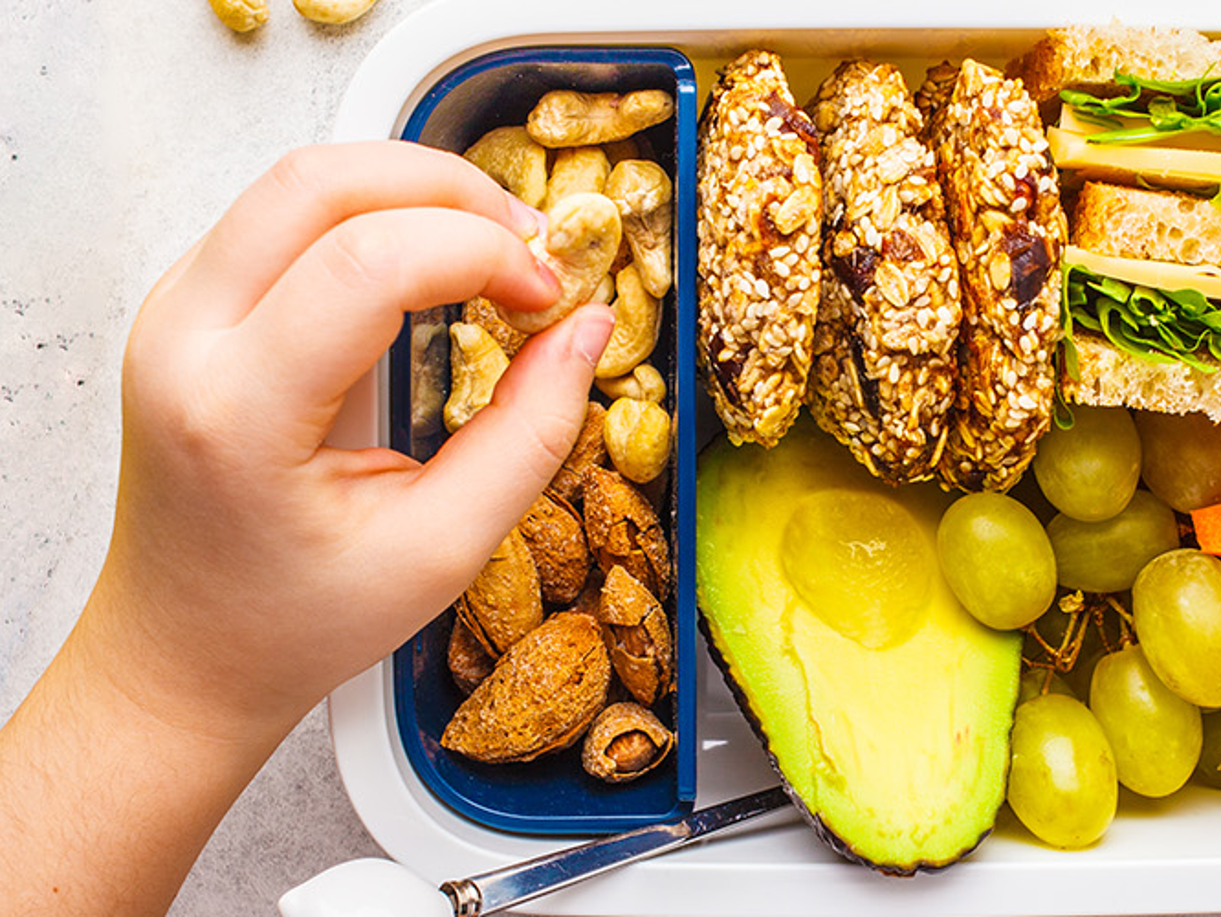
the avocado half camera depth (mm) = 399
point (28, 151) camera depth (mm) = 479
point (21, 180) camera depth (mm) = 479
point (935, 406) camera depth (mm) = 383
